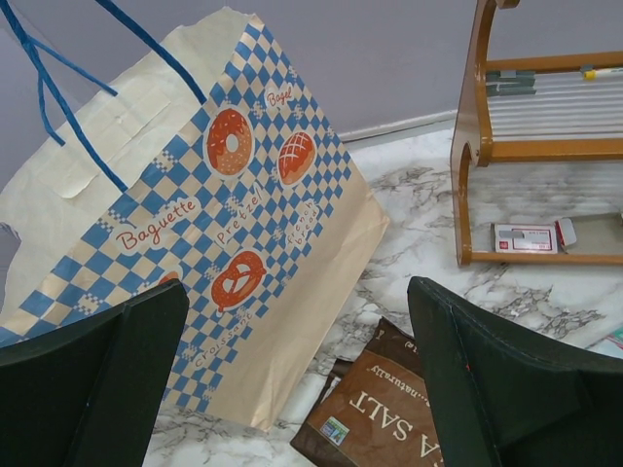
How far does the brown packet sit to either side of the jaws? 6.2 cm to the right to line up with the brown packet.
How far forward, along the gripper's axis, is the brown packet from the tips of the jaws? 1.8 cm ahead.
Which way to the blue-checked paper bag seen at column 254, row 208 from the tool tip, left or right? Left, as far as I can tell.
Along the direction of approach, how far does the blue-checked paper bag lie ahead of the tips? 12.6 cm or so.
